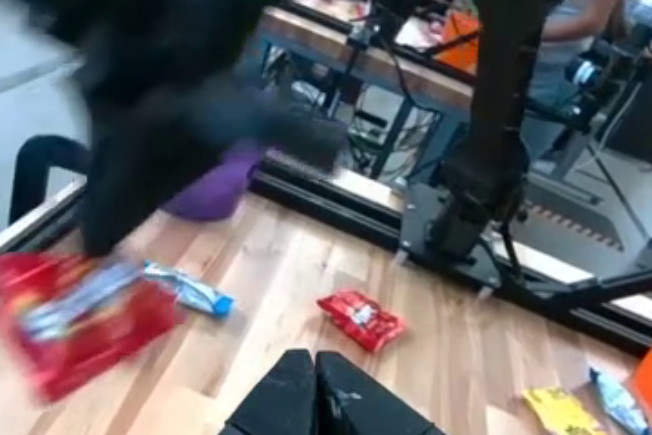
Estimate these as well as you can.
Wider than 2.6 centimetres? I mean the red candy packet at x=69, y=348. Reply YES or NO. YES.
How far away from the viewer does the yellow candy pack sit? Approx. 53.3 centimetres.
